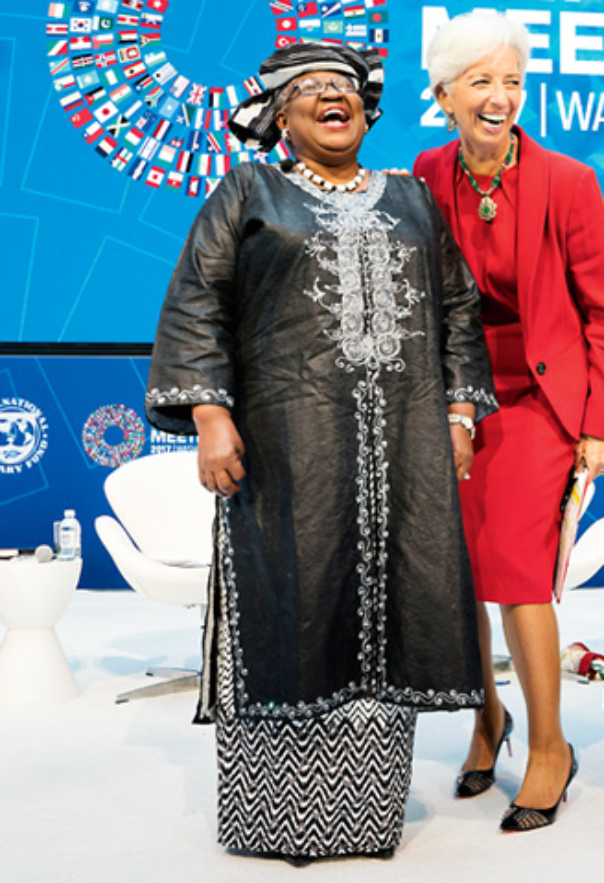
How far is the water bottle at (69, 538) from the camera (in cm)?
396.1
